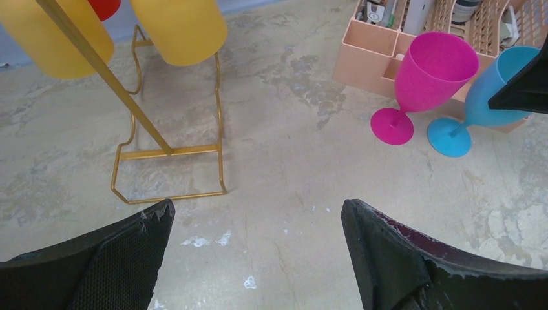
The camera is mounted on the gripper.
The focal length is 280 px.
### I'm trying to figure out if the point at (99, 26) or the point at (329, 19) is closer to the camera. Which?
The point at (99, 26).

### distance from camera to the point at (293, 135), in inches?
18.6in.

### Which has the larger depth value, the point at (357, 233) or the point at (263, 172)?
The point at (263, 172).

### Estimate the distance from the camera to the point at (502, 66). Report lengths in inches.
14.1in.

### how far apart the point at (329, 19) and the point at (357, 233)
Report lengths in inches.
23.0in.

